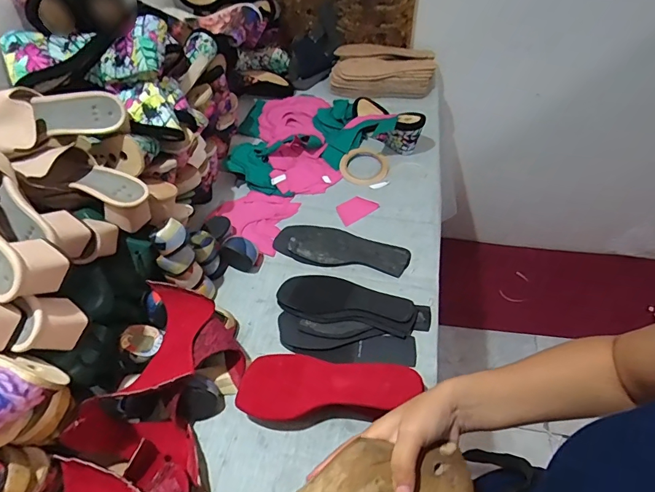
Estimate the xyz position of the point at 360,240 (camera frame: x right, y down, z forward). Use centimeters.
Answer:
(6.1, -1.0, 74.8)

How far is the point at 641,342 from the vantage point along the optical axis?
0.346 metres

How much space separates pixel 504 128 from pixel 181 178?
110.5cm

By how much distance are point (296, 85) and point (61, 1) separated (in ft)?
1.904

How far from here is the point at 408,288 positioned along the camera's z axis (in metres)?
0.680

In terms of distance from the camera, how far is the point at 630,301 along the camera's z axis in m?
1.685

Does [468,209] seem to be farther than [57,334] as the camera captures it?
Yes

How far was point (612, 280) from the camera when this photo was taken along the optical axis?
1.687 meters

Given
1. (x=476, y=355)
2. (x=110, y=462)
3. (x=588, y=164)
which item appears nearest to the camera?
(x=110, y=462)

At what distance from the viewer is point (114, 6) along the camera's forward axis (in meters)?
0.647

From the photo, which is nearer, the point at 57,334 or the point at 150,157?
the point at 57,334

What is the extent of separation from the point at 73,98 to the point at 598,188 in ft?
5.659

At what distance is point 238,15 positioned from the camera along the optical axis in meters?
0.953

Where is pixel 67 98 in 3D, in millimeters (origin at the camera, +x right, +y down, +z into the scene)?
(-360, -205, 569)

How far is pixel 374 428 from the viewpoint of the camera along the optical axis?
1.246 feet

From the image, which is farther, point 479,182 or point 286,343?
point 479,182

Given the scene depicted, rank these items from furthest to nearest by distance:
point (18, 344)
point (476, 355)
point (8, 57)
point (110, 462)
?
point (476, 355), point (8, 57), point (110, 462), point (18, 344)

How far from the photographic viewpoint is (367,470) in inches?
13.73

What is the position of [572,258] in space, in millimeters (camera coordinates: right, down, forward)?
(1017, 52, 1701)

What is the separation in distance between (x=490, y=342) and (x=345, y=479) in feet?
3.935

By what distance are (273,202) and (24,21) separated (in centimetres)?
49.1

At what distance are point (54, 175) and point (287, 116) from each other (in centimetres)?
55.0

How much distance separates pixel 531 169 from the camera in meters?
1.567
